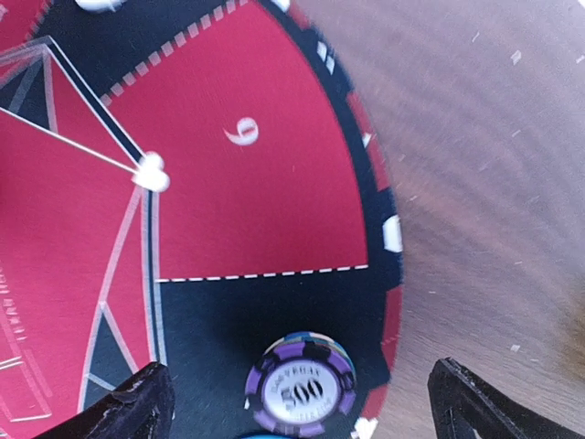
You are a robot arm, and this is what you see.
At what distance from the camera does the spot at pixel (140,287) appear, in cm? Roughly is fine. Estimated at 12cm.
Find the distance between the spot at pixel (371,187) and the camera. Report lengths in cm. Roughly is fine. The depth is 13cm.
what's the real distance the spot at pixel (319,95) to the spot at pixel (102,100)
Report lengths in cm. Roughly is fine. Estimated: 10cm.
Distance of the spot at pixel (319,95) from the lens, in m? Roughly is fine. About 0.13m from the camera.
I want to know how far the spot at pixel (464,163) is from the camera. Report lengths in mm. Around 134mm.
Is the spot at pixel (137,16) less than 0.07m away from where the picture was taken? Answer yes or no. no
